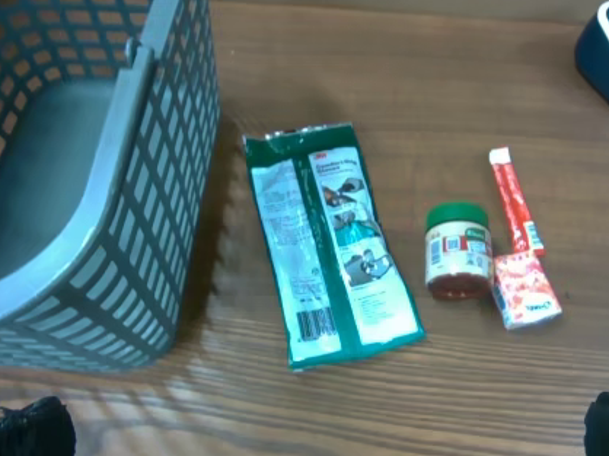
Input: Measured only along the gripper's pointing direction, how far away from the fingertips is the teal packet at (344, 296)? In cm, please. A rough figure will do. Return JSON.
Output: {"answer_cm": 35}
